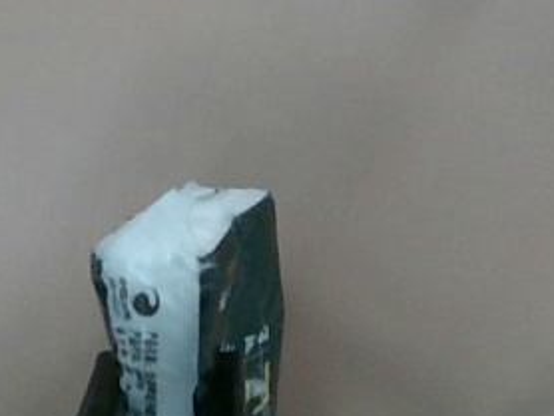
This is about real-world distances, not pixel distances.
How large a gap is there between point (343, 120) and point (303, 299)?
9.4 centimetres

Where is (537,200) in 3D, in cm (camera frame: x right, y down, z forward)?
(12.2, -0.5, 37.4)

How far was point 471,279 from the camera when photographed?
39.0cm

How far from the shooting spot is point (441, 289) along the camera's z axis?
0.392 metres

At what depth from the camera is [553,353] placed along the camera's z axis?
401mm

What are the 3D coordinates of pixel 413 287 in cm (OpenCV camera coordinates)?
(6.6, 3.8, 39.2)

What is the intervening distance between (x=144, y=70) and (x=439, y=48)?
0.137m

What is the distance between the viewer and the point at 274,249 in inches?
7.91

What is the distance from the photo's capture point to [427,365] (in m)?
0.407

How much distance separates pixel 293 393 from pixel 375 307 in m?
0.064

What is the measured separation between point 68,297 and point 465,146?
21.3cm

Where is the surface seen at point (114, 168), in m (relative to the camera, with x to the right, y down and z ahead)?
(-0.080, -0.020, 0.376)

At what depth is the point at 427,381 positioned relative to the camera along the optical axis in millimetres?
410

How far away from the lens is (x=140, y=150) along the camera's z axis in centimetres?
37.2

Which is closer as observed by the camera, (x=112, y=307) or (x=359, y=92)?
(x=112, y=307)

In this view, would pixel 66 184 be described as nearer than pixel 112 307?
No

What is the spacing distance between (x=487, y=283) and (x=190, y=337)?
27.3 cm

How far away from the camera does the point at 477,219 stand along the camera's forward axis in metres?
0.379

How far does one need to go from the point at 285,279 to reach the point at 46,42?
0.541 feet

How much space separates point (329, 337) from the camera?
1.324 ft
